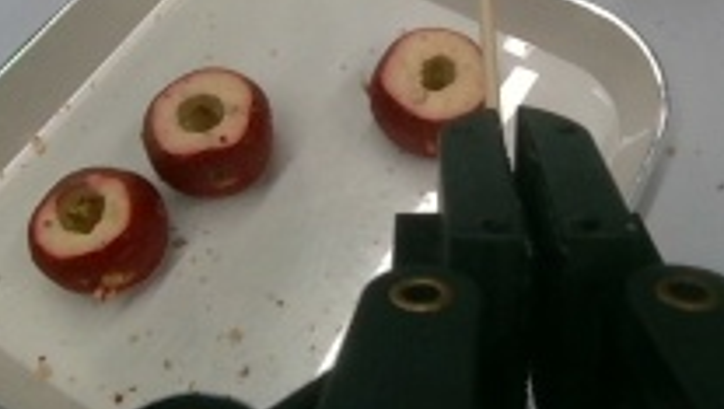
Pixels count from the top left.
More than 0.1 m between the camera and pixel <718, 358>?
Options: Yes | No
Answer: No
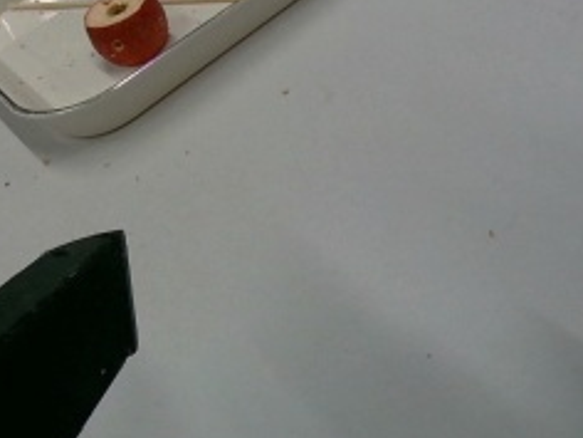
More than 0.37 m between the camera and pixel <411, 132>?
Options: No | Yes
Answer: No
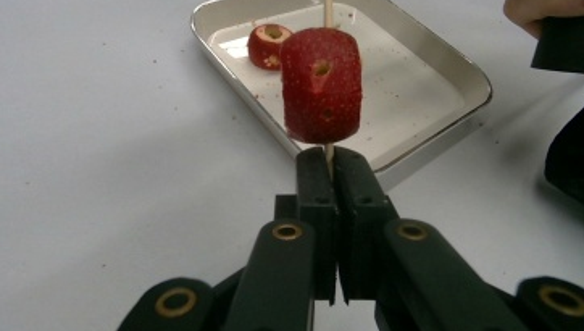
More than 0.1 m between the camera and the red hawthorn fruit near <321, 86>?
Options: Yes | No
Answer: No
